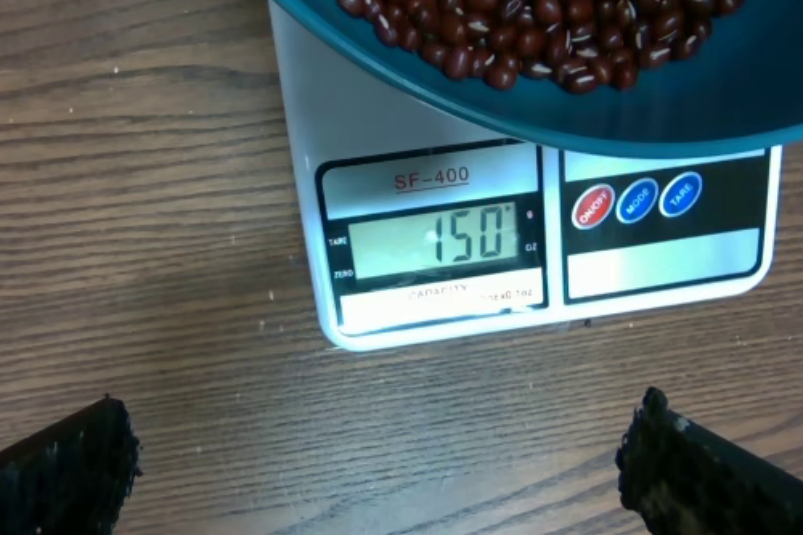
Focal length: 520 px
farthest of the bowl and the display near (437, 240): The display.
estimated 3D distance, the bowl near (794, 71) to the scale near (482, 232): 8.5 centimetres.
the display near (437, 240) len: 5.2 centimetres.
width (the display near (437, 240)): 1.8 centimetres.
